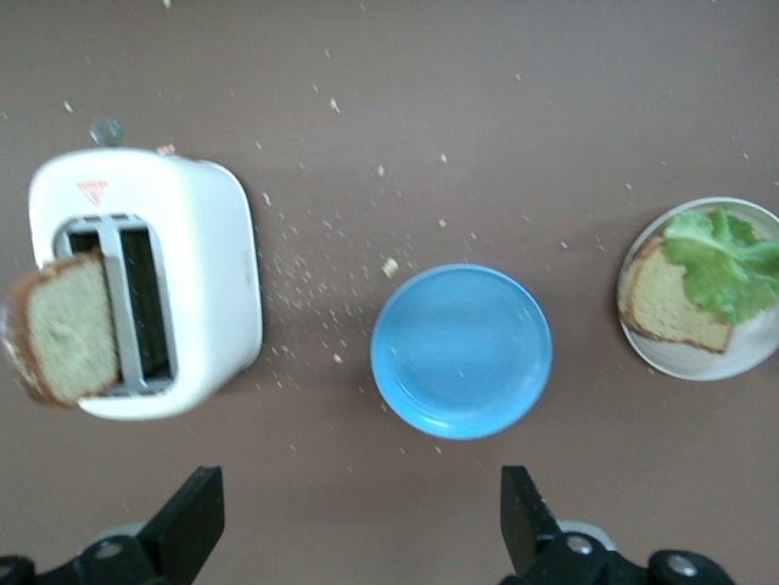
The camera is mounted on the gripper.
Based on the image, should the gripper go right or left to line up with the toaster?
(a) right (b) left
b
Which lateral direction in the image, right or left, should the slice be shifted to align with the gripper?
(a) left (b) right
b
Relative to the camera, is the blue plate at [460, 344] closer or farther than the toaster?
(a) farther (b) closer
a
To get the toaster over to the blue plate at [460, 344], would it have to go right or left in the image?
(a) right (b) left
a
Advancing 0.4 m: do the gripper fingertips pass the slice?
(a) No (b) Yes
b
